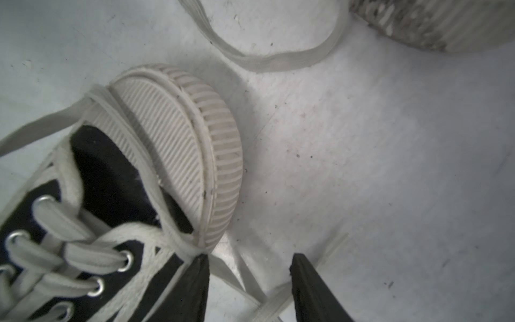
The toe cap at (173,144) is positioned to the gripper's left.
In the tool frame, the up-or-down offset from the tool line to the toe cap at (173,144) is 5.9 cm up.
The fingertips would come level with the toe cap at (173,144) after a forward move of 1.1 cm.
